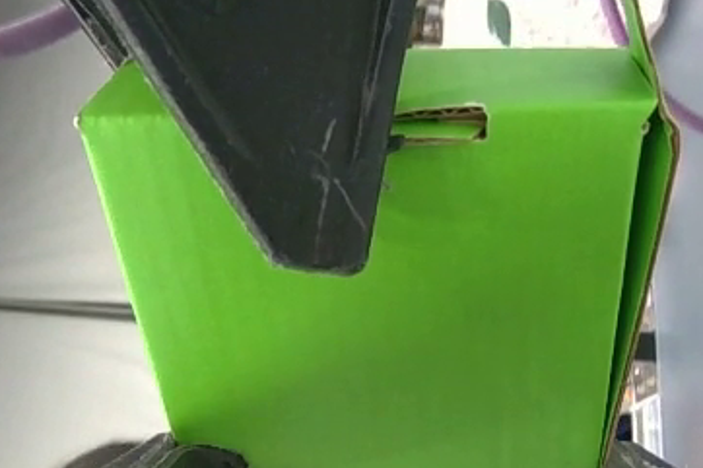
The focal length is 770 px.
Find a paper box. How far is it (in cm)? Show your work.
Location: (414, 404)
Opposite edges: (157, 381), (631, 339)
Size in the image = sqrt((631 - 157)^2 + (381 - 339)^2) = 476 px
True size ≈ 8.2 cm
Distance = focal length * true size / size in the image = 770 * 8.2 / 476 = 13.3 cm
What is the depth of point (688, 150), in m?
0.684
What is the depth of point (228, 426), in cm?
14.2
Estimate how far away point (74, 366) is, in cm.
242.3
